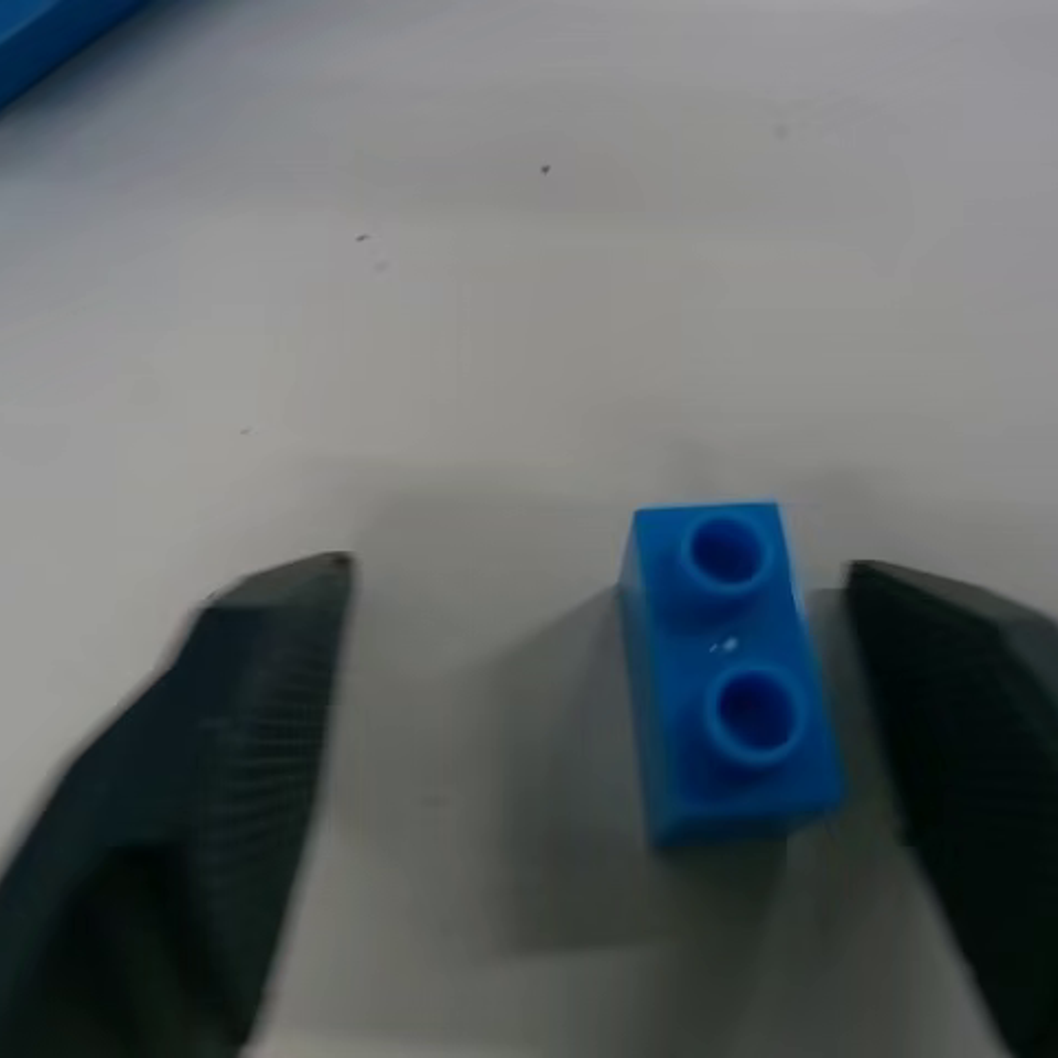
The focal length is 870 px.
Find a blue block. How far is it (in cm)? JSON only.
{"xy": [739, 750], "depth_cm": 8.1}
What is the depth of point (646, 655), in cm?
9.2
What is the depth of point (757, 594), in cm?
9.0
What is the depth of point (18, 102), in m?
0.165
